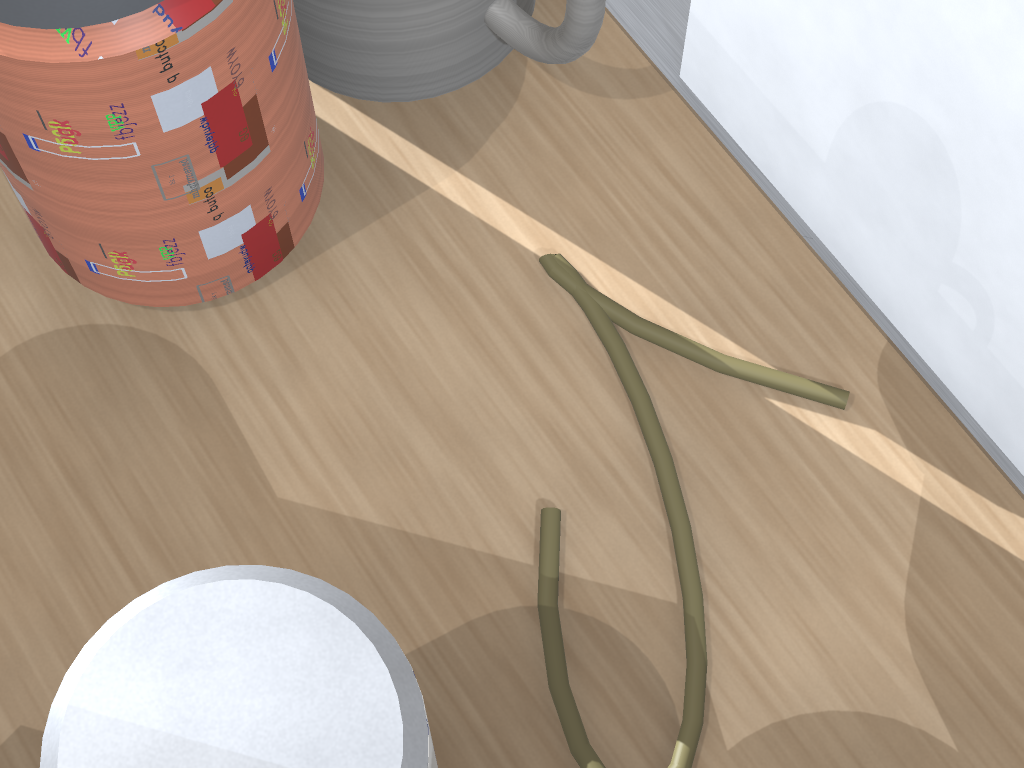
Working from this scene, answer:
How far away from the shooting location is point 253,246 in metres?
0.430

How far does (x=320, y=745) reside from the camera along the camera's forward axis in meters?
0.277

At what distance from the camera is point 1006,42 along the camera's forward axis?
0.842 meters

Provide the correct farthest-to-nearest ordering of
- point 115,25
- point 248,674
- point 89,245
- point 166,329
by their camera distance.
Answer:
1. point 166,329
2. point 89,245
3. point 115,25
4. point 248,674

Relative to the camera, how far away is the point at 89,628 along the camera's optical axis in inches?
16.18

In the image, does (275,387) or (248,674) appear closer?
(248,674)

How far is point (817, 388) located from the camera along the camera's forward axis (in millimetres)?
432

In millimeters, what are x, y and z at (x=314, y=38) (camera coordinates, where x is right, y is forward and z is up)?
(-55, 457, 96)

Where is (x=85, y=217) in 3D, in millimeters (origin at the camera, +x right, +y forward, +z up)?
(-104, 401, 41)

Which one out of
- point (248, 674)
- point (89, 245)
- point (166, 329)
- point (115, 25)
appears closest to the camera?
point (248, 674)

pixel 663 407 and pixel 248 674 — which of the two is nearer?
pixel 248 674

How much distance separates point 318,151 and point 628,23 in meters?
0.816

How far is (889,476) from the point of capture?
42.7 centimetres

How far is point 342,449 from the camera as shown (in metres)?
0.431

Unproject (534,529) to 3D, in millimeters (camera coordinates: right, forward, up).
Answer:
(6, 421, -37)

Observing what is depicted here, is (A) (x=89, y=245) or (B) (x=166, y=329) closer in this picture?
(A) (x=89, y=245)

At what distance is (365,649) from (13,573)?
0.549 feet

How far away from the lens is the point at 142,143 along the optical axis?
0.371 metres

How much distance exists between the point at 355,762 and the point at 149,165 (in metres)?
0.164

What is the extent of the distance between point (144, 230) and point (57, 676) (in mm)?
112

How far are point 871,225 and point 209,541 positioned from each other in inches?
28.92

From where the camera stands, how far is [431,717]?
401mm

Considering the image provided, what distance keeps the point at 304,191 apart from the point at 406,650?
124 mm
